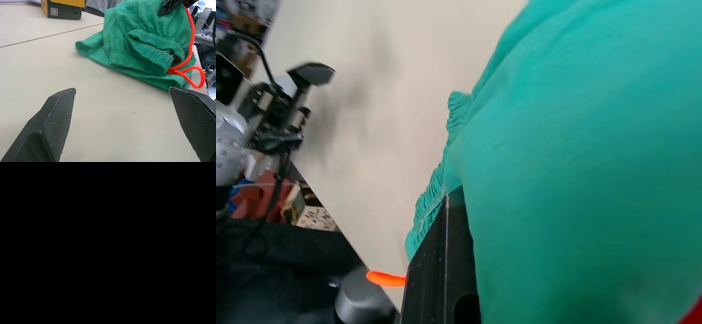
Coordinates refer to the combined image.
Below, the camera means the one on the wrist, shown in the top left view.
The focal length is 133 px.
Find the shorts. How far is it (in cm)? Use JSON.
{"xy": [141, 51], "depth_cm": 23.4}
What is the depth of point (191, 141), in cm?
7.3
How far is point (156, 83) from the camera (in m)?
0.234
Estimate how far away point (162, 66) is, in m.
0.217
